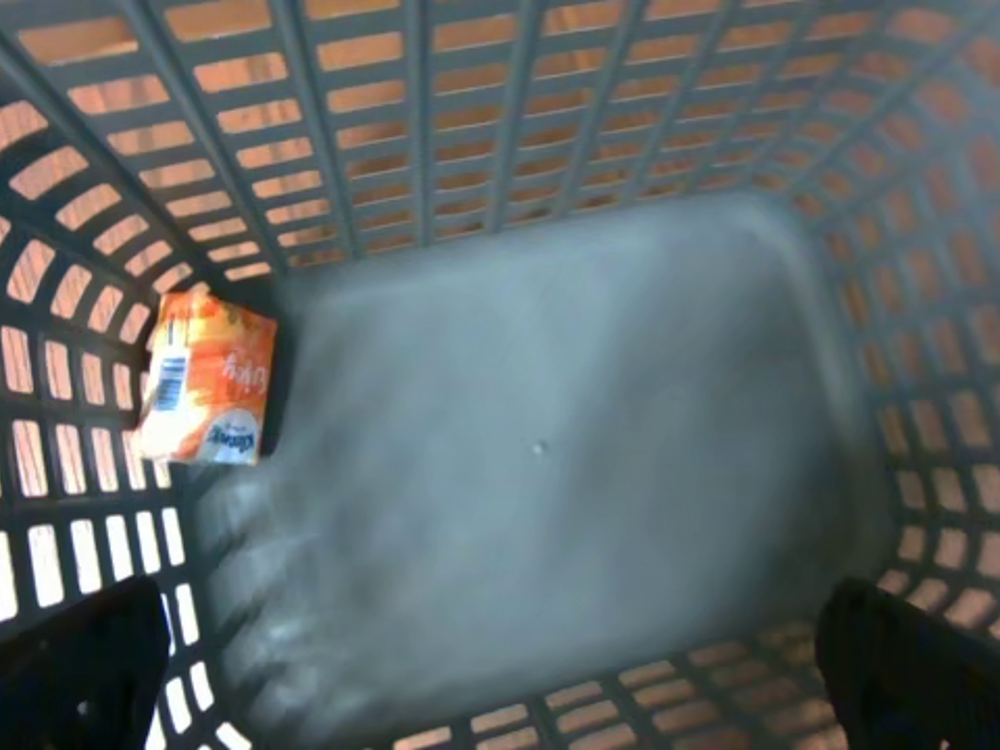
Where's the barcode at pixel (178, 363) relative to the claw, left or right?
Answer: left
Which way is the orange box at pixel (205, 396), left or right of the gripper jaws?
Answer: left
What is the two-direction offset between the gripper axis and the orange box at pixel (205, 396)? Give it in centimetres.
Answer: left by 12.7 cm and down by 6.8 cm
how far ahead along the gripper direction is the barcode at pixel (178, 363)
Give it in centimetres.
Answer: 20.0 cm
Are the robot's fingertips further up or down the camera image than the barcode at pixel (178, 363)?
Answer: down
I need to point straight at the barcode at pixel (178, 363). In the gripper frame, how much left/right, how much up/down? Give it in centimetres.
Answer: left by 13.8 cm and down by 5.4 cm
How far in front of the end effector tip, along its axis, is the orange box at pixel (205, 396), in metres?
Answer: 0.195 m
